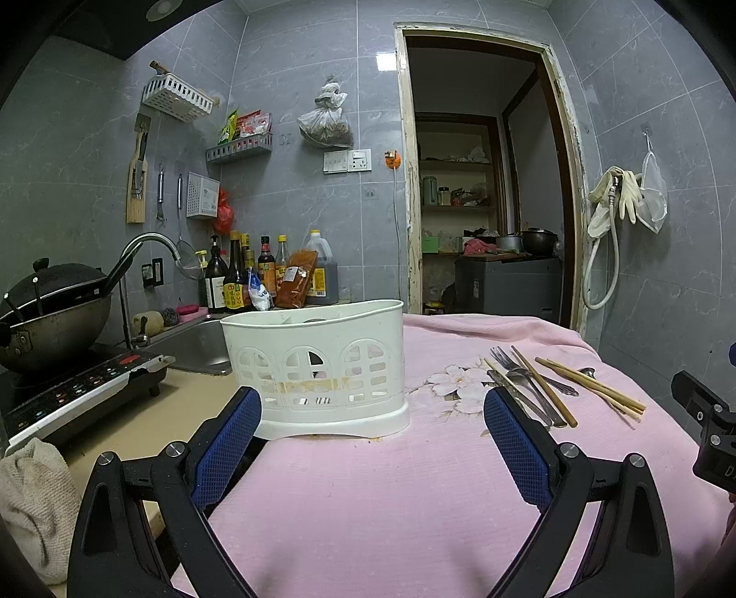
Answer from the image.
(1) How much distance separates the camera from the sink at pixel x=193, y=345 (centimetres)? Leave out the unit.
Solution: 70.5
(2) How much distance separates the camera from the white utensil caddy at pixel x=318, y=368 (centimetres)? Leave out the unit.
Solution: 25.2
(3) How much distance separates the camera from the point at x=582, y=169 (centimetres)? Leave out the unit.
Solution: 80.1
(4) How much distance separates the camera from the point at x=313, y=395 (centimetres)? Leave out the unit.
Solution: 25.7
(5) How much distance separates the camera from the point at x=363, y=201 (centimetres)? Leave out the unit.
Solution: 93.9
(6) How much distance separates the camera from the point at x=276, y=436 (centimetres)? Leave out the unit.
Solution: 26.4
